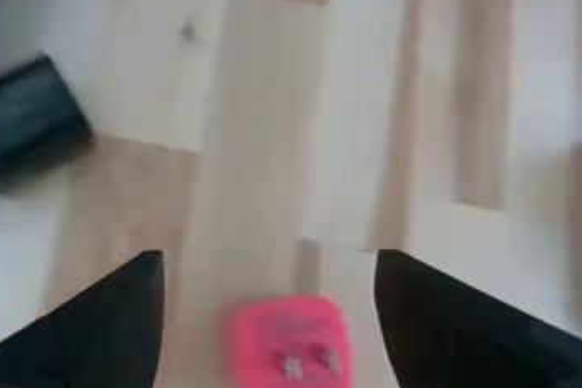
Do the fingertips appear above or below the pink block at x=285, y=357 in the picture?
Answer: above
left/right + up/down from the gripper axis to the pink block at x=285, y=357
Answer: right by 0.7 cm, down by 5.2 cm
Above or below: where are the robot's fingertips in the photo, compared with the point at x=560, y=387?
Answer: above
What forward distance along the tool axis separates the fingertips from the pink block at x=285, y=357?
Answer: 4.0 cm
